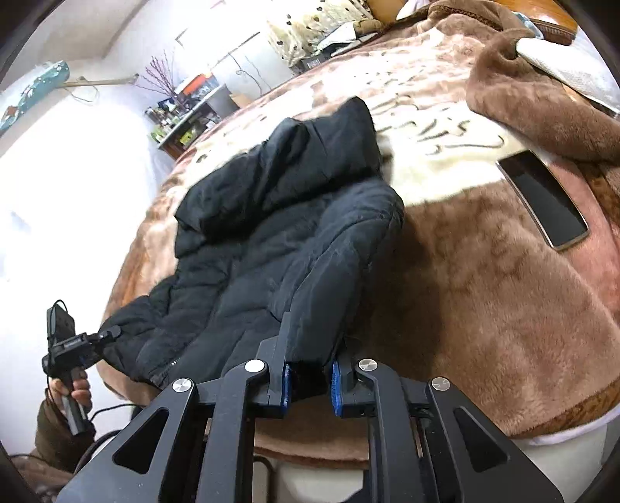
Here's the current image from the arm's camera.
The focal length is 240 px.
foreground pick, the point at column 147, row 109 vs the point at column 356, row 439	the point at column 356, row 439
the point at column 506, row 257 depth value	0.175 metres
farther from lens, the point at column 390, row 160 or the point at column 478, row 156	the point at column 390, row 160
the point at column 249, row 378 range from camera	0.070 metres
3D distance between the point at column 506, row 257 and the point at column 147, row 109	2.558 metres
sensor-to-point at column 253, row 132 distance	0.767 metres
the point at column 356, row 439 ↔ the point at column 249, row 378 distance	0.163 metres
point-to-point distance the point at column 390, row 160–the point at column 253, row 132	0.633 metres
